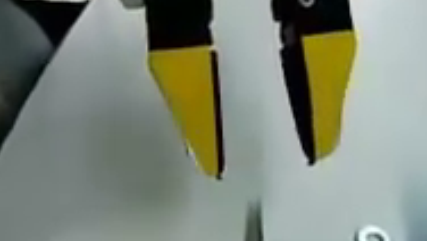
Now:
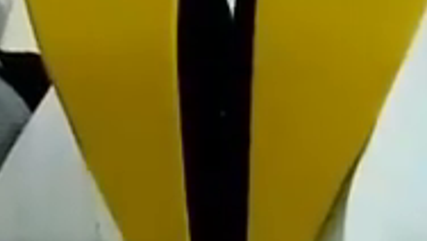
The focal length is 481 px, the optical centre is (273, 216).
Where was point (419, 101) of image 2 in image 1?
out of view
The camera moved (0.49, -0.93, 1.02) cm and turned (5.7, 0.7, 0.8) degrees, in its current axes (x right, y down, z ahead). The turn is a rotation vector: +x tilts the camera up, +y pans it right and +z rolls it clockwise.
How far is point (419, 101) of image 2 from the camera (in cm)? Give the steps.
In image 1: out of view, so can't triangulate
Depth ≈ 30.9 cm
